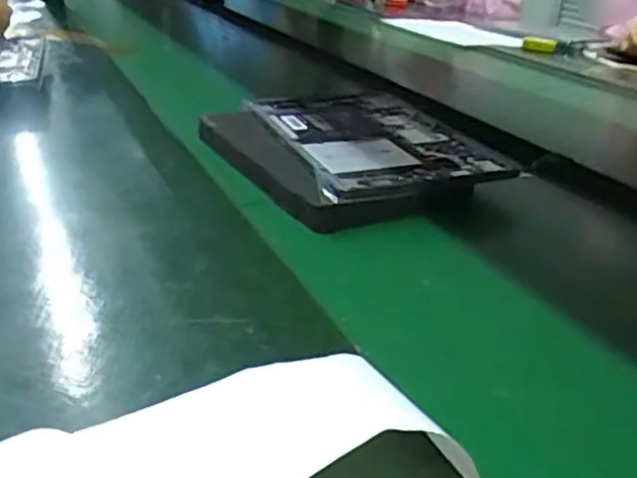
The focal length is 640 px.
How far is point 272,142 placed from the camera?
0.591 metres

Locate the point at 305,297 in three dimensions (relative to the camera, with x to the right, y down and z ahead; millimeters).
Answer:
(-8, 34, 379)

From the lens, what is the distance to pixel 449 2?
1.935 m

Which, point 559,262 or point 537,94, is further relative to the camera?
point 537,94

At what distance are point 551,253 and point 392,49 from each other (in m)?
0.755

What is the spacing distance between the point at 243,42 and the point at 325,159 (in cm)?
87.0

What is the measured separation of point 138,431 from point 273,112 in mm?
437

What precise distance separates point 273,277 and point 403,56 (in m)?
0.942

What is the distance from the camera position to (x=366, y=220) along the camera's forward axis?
0.492 m

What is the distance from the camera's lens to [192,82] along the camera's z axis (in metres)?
0.974

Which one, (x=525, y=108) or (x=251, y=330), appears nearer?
(x=251, y=330)

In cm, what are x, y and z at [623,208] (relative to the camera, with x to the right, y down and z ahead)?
(26.1, -2.6, 54.9)

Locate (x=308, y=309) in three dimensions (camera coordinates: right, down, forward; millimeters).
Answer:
(-6, 40, 366)

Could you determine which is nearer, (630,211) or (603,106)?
(630,211)

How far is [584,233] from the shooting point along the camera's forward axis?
576 millimetres

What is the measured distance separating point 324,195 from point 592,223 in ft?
0.849

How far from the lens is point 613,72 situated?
1.137m

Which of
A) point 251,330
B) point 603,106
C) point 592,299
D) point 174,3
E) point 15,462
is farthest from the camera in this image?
point 174,3

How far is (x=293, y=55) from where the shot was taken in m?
1.118

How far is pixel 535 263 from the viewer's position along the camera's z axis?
1.977ft

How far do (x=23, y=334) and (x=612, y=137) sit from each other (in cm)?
92.8

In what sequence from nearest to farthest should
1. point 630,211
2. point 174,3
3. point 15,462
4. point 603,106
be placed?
1. point 15,462
2. point 630,211
3. point 603,106
4. point 174,3

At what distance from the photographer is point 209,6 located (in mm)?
1499
